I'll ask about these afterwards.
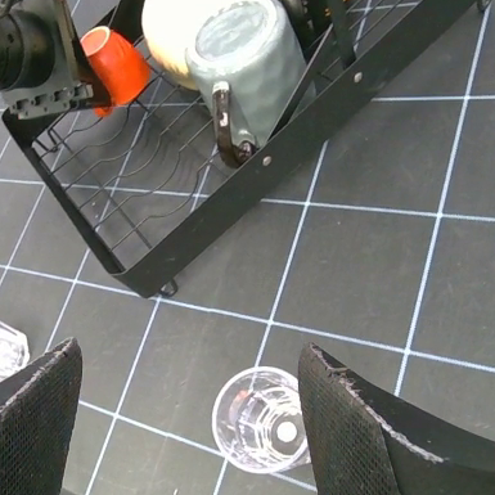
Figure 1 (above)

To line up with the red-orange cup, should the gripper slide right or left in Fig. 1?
left
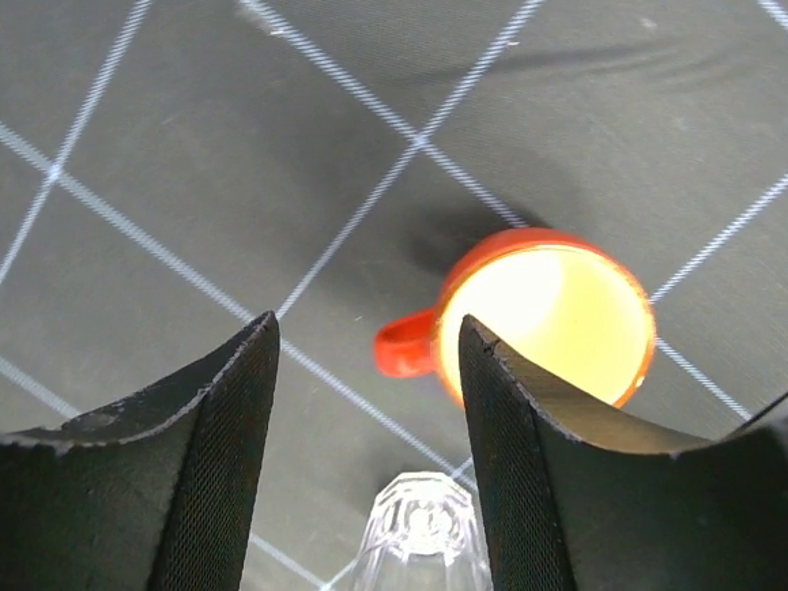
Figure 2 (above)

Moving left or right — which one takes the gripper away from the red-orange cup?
left
